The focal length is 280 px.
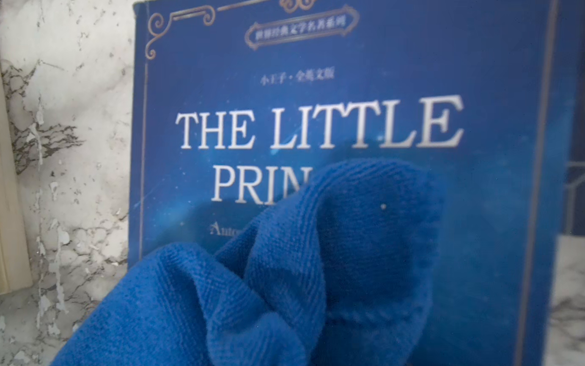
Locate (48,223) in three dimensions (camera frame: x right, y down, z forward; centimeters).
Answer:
(-13.8, 2.1, 14.6)

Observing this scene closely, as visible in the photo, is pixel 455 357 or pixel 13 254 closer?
pixel 455 357

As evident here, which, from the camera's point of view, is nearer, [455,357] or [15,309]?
[455,357]

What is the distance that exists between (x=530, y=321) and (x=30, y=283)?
0.746 ft

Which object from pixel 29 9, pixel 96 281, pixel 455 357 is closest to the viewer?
pixel 455 357

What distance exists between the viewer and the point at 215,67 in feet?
0.382

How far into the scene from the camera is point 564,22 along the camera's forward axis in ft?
0.282

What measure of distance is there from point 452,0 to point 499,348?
9.5cm

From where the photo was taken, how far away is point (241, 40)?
0.114m

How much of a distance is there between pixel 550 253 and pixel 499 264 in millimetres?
12

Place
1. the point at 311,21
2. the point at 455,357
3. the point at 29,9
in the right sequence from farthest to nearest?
the point at 29,9
the point at 311,21
the point at 455,357

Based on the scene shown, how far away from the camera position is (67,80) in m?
0.148

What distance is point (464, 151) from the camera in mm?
90

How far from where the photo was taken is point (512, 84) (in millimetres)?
88

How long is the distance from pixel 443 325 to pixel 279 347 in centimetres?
5.0

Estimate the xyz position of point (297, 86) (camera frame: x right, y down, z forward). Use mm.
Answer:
(1, -32, 106)

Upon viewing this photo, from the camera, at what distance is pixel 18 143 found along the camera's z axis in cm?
15.7

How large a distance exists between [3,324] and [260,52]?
0.697 feet

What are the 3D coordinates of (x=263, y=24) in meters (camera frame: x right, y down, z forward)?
(-0.011, -0.055, 0.111)

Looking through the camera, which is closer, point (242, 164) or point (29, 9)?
point (242, 164)

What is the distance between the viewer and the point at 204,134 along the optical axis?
0.383 ft

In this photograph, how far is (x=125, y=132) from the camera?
13.5cm

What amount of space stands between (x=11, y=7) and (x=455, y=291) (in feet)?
0.868
